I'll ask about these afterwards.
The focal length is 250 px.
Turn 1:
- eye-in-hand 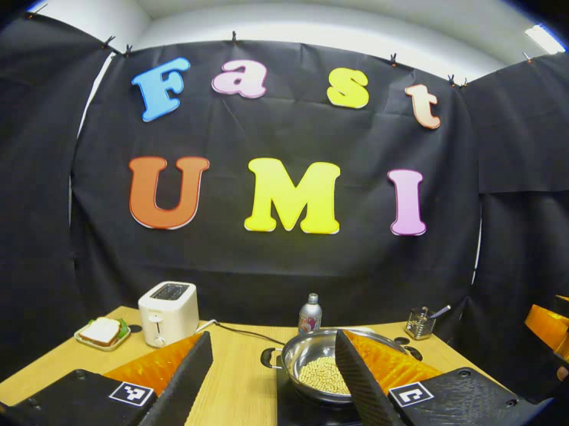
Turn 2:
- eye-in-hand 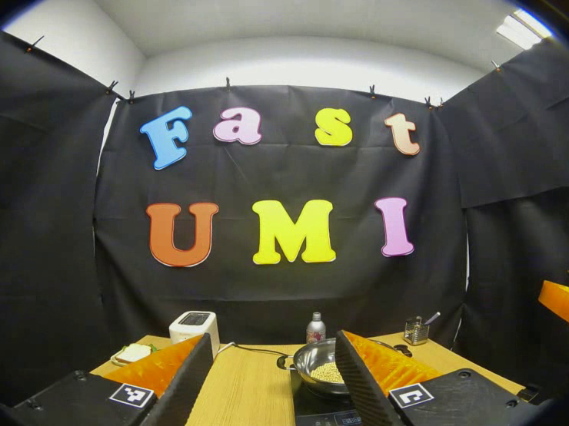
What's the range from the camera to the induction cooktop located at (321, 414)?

Roughly 32.3 cm.

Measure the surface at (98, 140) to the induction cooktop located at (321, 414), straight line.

Straight line: 143.0 cm.

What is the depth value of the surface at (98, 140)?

That's 89.7 cm.

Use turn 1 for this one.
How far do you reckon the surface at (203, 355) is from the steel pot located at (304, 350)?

Straight line: 39.6 cm.

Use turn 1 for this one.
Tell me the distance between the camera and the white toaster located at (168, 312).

I'd estimate 49.6 cm.

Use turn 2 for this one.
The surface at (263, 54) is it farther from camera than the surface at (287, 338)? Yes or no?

yes

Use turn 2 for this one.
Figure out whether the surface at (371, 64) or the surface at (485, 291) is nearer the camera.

The closer one is the surface at (485, 291).

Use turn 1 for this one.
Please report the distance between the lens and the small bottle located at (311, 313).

I'd estimate 57.9 cm.

